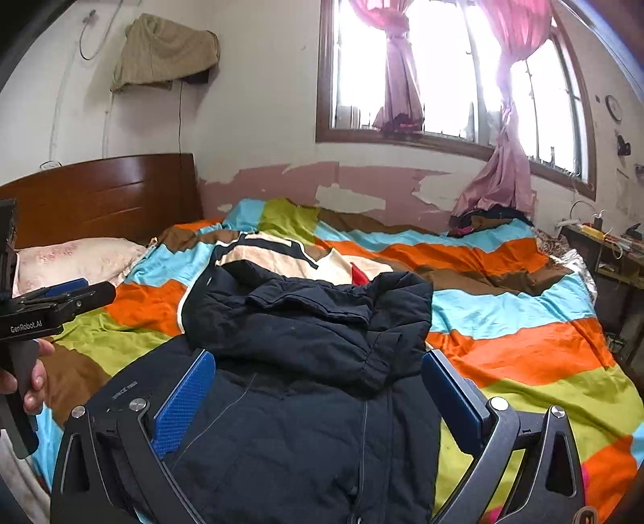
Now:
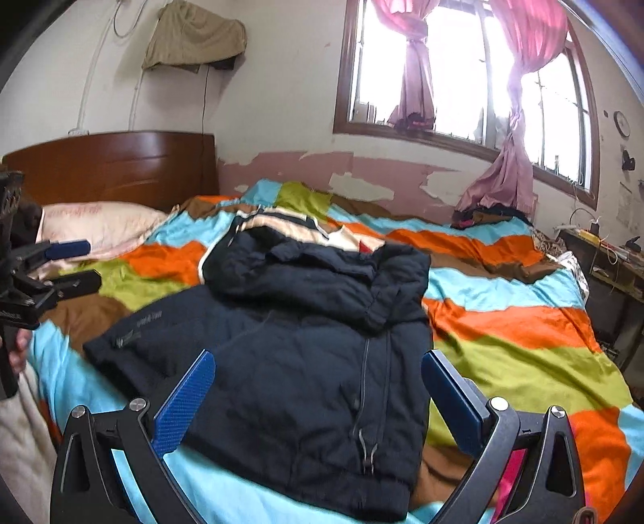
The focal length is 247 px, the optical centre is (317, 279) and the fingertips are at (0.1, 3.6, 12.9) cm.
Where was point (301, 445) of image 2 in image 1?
out of view
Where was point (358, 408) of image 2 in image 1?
[355, 494]
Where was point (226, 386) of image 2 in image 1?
[207, 483]
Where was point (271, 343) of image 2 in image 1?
[255, 423]
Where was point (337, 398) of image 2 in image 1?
[332, 491]
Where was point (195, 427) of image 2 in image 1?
out of view
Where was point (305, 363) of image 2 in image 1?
[292, 452]
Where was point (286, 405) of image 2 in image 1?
[274, 508]
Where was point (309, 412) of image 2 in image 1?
[300, 511]
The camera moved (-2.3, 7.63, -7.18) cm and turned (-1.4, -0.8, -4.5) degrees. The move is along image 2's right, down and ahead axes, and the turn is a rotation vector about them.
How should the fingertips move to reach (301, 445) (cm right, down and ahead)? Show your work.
In image 1: out of view, so can't triangulate
Depth ≈ 20.3 cm
Right of the camera ≈ -1.5 cm
Down from the camera ≈ 16.2 cm
Offset = (right, down, depth) - fingertips = (-1.5, 16.2, 20.3) - (0.1, 3.6, 12.9) = (-1.6, 12.6, 7.4) cm
Would closing now pinch that exact spot? no
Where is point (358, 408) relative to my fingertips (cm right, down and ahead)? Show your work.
In image 1: (355, 494)
Lens distortion: too large to triangulate
Depth ≈ 27.1 cm
Right of the camera ≈ 5.0 cm
Down from the camera ≈ 15.7 cm
Offset = (right, down, depth) - fingertips = (5.0, 15.7, 27.1) - (0.1, 3.6, 12.9) = (4.9, 12.1, 14.2) cm
Would closing now pinch that exact spot? no
